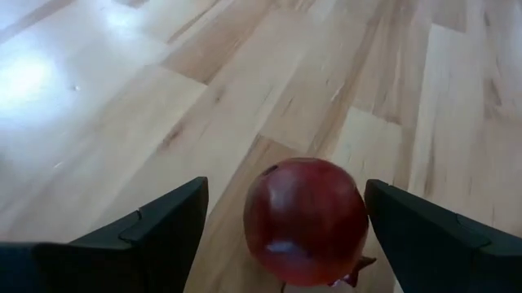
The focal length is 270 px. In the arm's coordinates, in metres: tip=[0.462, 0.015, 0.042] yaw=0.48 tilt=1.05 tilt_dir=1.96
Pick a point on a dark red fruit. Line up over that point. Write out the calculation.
Dark red fruit: pixel (306, 220)
Where the gripper would land: (287, 194)
Offset right in the picture ≈ 0.002 m
Offset up in the picture ≈ -0.018 m
Picture right, in the arm's axes = (cos(yaw), sin(yaw)) = (cos(0.48), sin(0.48)) = (0.887, 0.462)
Picture up, in the arm's axes = (-sin(yaw), cos(yaw)) = (-0.462, 0.887)
Move = offset right × picture right + offset up × picture up = 0.002 × (0.887, 0.462) + (-0.018) × (-0.462, 0.887) = (0.010, -0.015) m
New position = tip + move = (0.462, 0.015) + (0.010, -0.015) = (0.472, 0.000) m
Length of the move = √(0.010² + (-0.015)²) = 0.018 m
Lined up before the move (within 0.02 m)? 0.018 < 0.02, so yes
